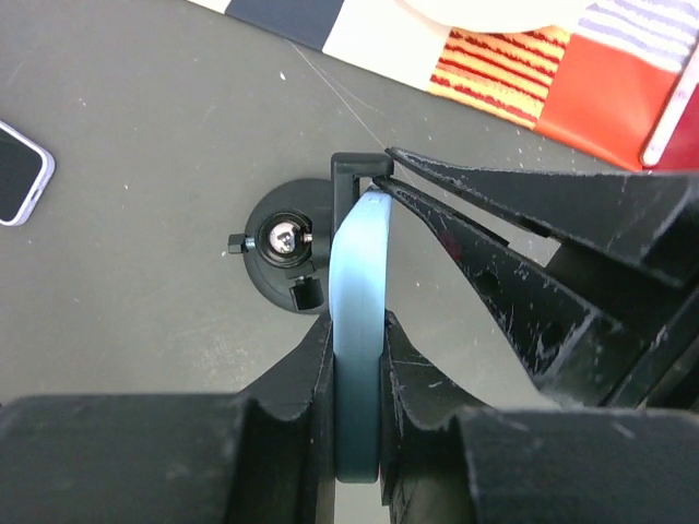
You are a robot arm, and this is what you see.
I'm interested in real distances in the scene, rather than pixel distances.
| dist point <269, 266> to point <149, 250> | 11.5 centimetres. |
| farther from camera (point <288, 399> vs point <585, 94>) | Point <585, 94>. |
| point <149, 250> or point <520, 332> in front | Point <520, 332>. |
| point <237, 219> z distance from camera | 36.9 centimetres. |
| point <261, 95> z-depth | 36.4 centimetres. |
| distance between point <261, 95> and point <520, 332> | 32.9 centimetres. |
| depth reading for point <269, 266> | 35.3 centimetres. |
| distance from point <237, 219> to point <288, 399> | 31.5 centimetres. |
